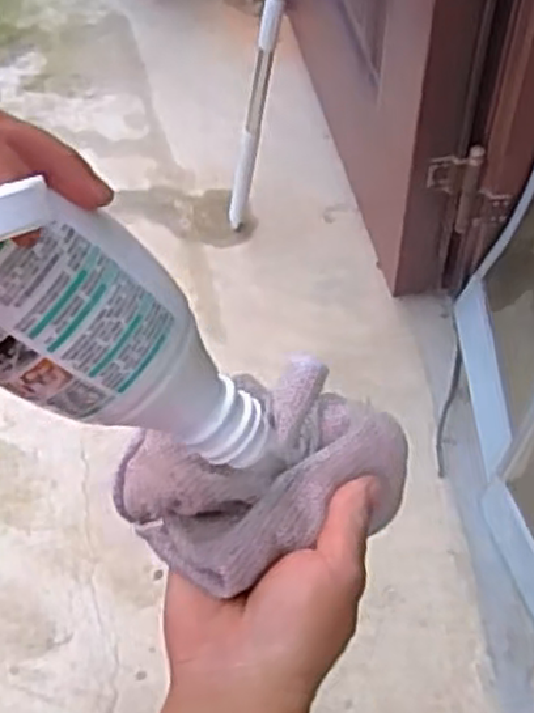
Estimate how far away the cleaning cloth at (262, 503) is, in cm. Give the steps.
Opposite edges: (135, 533), (394, 417)
True span ~ 13.3 cm
Apparent span = sqrt((394 - 135)**2 + (533 - 417)**2) = 284 px
Focal length ~ 960 px
Depth = focal length * true span / apparent span = 960 * 13.3 / 284 = 45.0 cm
